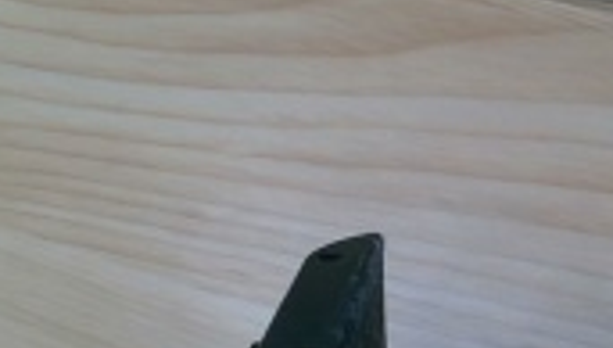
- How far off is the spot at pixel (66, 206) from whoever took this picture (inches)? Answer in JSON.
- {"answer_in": 6.3}
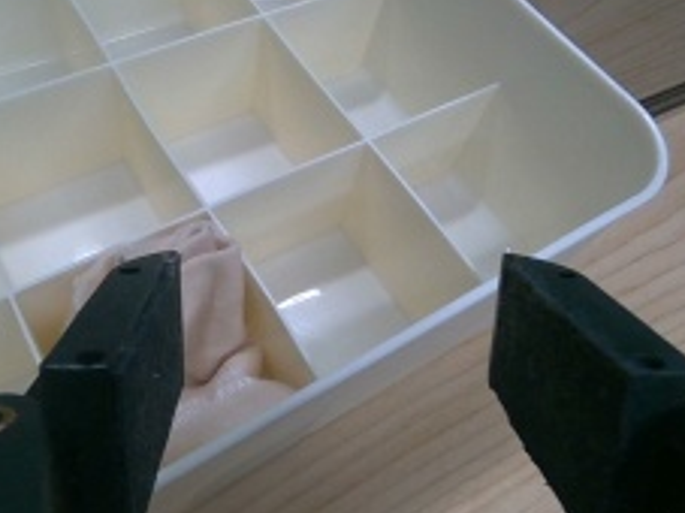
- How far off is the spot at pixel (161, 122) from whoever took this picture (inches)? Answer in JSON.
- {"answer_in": 9.4}
